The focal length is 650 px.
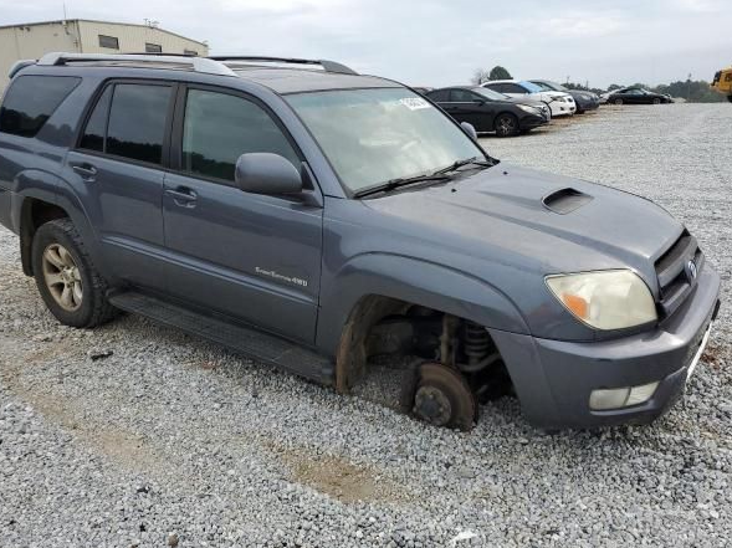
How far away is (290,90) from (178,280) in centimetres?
128

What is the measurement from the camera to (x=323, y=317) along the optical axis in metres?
3.21

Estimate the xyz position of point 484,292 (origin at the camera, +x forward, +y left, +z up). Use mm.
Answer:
(2710, -495, -78)

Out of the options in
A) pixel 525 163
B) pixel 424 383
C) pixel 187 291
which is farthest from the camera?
pixel 525 163

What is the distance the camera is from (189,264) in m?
3.71

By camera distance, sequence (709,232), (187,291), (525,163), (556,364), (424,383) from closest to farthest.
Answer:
(556,364) → (424,383) → (187,291) → (709,232) → (525,163)

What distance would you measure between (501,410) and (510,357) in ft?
2.60

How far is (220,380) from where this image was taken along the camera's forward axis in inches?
149

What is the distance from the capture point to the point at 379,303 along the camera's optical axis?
3229mm

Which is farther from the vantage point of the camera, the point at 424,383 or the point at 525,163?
the point at 525,163

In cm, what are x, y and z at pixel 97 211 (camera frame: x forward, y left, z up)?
(410, 171, 40)

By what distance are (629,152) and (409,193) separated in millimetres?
11912

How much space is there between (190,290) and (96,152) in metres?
1.18

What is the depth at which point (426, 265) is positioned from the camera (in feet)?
9.34

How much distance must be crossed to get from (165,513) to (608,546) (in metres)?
1.77

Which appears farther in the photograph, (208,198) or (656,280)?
(208,198)

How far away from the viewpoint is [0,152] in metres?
4.69

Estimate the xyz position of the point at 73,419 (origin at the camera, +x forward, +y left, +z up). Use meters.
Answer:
(3.41, 1.55, -0.77)

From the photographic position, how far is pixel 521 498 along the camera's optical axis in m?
2.75

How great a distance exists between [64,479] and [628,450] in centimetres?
260

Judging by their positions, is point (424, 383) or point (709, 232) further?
point (709, 232)

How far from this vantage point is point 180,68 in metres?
3.85

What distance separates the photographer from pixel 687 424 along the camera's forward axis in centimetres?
323
